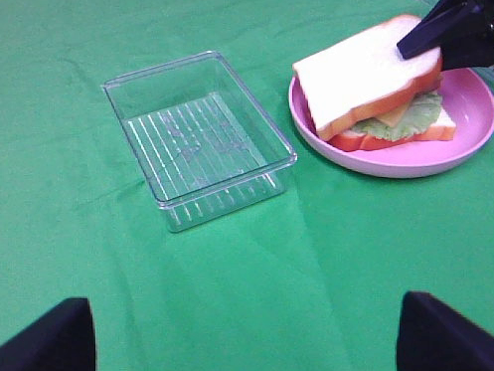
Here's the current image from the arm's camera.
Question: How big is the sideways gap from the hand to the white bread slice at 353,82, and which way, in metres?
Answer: 0.113 m to the right

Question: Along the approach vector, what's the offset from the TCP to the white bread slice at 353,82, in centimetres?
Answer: 39.2 cm

